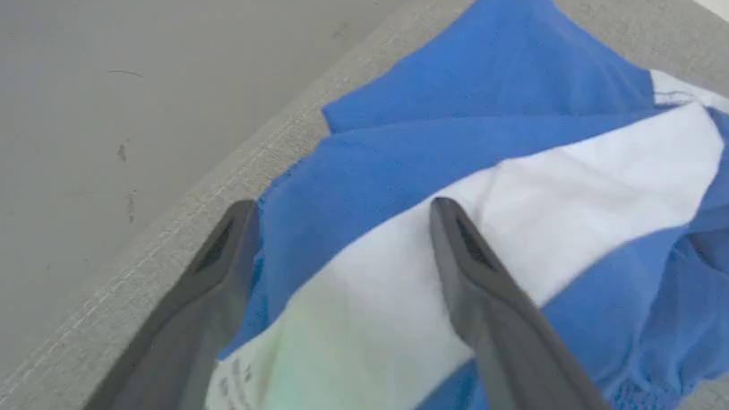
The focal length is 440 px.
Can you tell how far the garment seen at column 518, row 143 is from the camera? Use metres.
0.137 metres
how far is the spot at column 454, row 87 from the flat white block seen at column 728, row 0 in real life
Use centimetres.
73.6 centimetres
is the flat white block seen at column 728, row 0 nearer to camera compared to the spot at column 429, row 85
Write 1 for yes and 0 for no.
0
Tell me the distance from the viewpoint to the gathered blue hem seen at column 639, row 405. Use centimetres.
15.6 centimetres
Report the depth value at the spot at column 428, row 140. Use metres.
0.135 metres
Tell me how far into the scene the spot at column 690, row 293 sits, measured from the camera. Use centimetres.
15.6 centimetres
